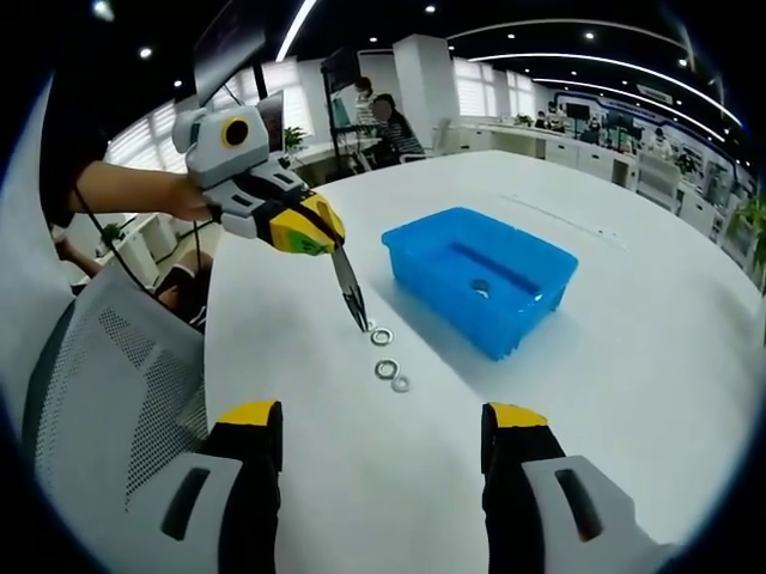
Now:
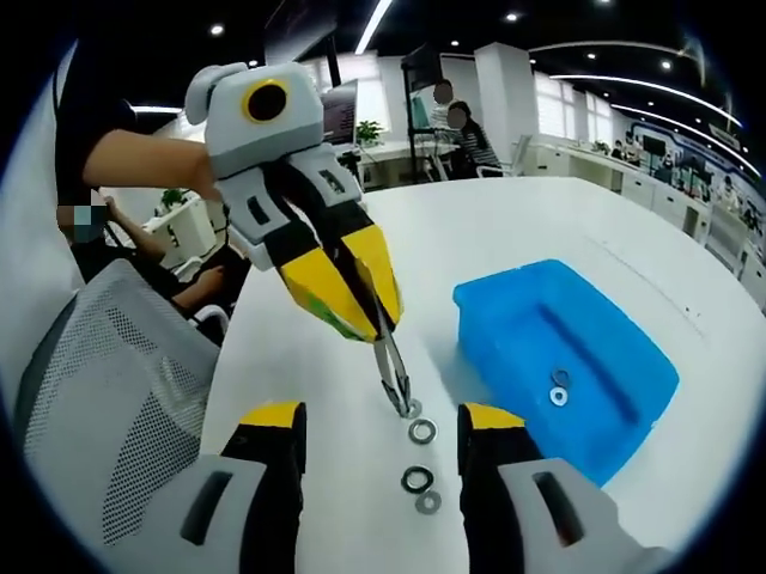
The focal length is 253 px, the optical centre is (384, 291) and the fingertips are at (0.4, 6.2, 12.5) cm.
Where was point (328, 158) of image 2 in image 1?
[276, 166]
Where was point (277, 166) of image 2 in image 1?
[243, 177]
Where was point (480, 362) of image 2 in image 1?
[412, 283]
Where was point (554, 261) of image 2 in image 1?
[460, 208]
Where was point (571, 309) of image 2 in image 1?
[479, 239]
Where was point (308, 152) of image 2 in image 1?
[263, 165]
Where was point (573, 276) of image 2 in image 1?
[477, 216]
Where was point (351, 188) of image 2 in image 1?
[296, 180]
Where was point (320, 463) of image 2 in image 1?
[302, 386]
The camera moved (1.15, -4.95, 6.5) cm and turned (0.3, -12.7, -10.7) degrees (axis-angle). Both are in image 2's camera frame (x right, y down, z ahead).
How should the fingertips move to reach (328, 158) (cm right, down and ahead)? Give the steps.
In image 1: (276, 166)
Lens distortion: too large to triangulate
Estimated depth ≈ 14.5 cm
Right of the camera ≈ -3.7 cm
Down from the camera ≈ -8.6 cm
From the fingertips = (right, down, depth) − fingertips = (-3.7, -8.6, 14.5) − (0.4, 6.2, 12.5) = (-4.1, -14.8, 2.0) cm
Is that point where the fingertips would close? no
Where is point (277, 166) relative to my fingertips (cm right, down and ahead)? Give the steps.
In image 1: (243, 177)
Lens distortion: too large to triangulate
Estimated depth ≈ 13.8 cm
Right of the camera ≈ -6.9 cm
Down from the camera ≈ -8.0 cm
From the fingertips = (right, down, depth) − fingertips = (-6.9, -8.0, 13.8) − (0.4, 6.2, 12.5) = (-7.3, -14.2, 1.3) cm
Is that point where the fingertips would close? no
